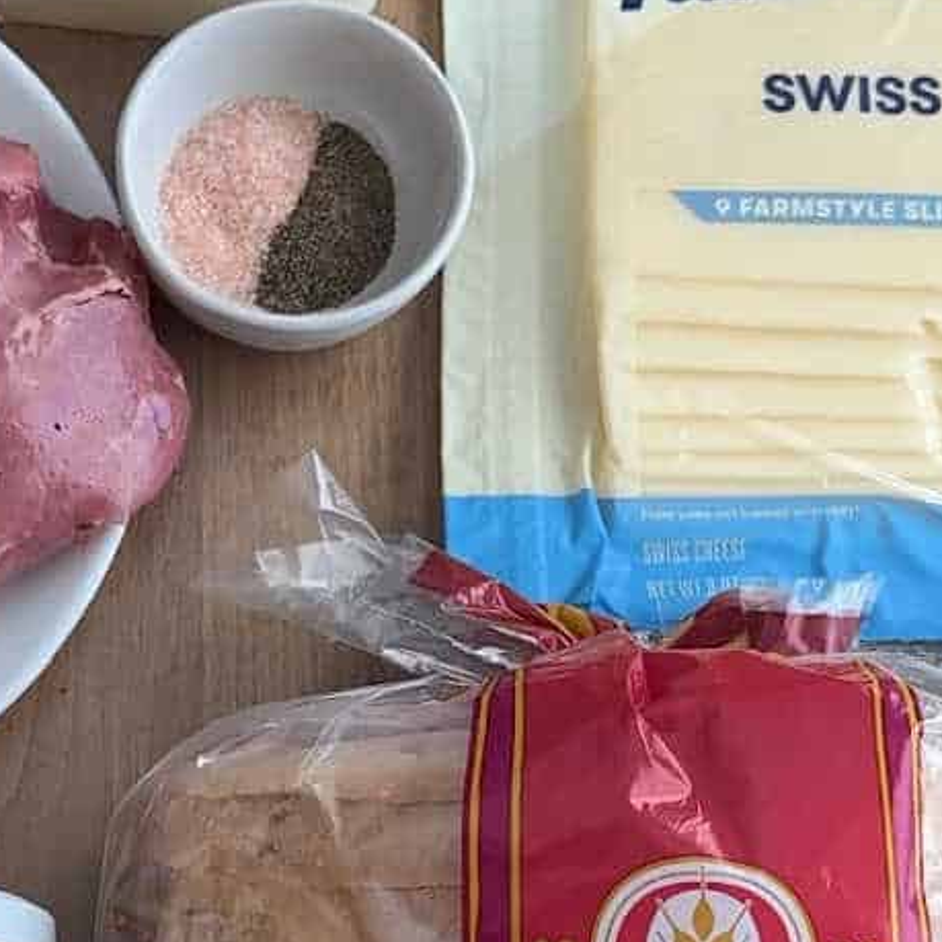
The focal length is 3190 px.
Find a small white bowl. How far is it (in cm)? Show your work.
Pixel: (333, 89)
Opposite edges: (136, 85), (466, 212)
Size in pixels = sqrt((466 - 136)^2 + (212 - 85)^2) = 354 px
Real size ≈ 7.0 cm
Distance = focal length * real size / size in pixels = 3190 * 7.0 / 354 = 63.1 cm
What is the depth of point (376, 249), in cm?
63.0
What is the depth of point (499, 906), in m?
0.542
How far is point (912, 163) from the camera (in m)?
0.636
